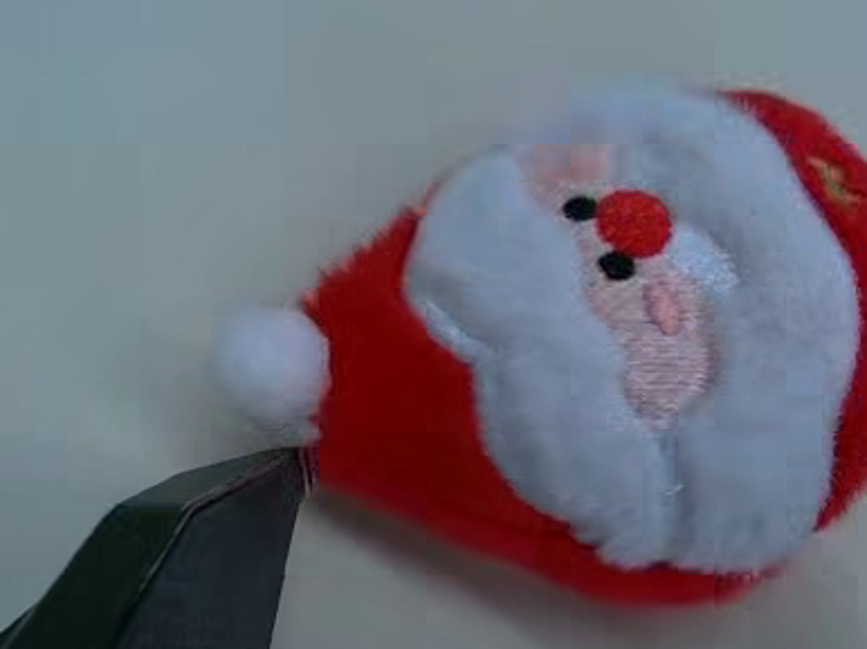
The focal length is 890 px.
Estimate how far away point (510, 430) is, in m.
0.10
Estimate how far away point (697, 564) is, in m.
0.10
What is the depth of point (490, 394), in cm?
10.2
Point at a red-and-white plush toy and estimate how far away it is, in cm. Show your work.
Position in the image: (623, 362)
Endpoints: (472, 161), (762, 578)
Apparent size = √((762 - 472)² + (578 - 161)²) = 508 px
Actual size ≈ 6.4 cm
Distance = focal length × actual size / apparent size = 890 × 6.4 / 508 = 11.2 cm
